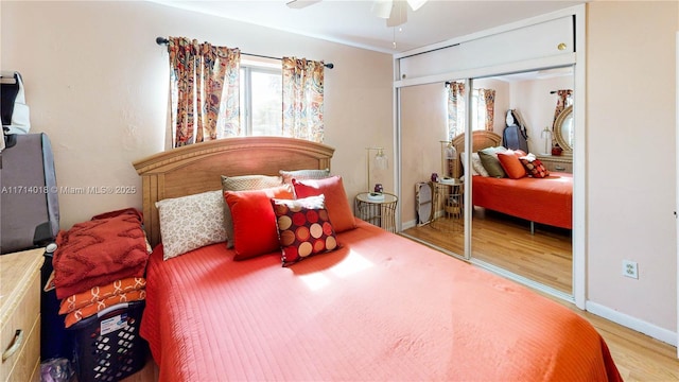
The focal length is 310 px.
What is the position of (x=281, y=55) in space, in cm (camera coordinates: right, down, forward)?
(-53, -123, 286)

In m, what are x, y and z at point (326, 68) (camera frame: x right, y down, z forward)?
(-0.14, -1.25, 3.20)

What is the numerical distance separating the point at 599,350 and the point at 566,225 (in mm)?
1593

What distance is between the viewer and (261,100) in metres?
2.87

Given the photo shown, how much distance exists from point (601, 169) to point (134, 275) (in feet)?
10.3

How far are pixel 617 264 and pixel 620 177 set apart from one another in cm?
62

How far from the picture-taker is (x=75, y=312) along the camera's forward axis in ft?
5.36

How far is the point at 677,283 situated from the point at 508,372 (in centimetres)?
178

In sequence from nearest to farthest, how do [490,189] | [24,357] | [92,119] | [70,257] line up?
[24,357] → [70,257] → [92,119] → [490,189]

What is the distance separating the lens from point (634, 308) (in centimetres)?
215

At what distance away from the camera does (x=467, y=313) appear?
1312 mm

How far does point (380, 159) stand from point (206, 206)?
1.87 meters

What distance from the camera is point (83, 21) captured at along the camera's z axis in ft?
6.60

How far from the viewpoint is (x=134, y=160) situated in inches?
88.0

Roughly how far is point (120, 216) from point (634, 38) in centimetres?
353

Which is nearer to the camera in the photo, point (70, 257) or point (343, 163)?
point (70, 257)

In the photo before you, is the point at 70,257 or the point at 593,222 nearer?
the point at 70,257

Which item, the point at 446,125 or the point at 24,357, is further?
the point at 446,125

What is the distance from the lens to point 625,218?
216cm

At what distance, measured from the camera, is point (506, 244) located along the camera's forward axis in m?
3.14

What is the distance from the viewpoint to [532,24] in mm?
2580

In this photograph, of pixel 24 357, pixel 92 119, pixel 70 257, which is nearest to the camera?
pixel 24 357

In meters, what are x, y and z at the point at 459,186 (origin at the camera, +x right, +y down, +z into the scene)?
(1.27, -0.05, 3.32)
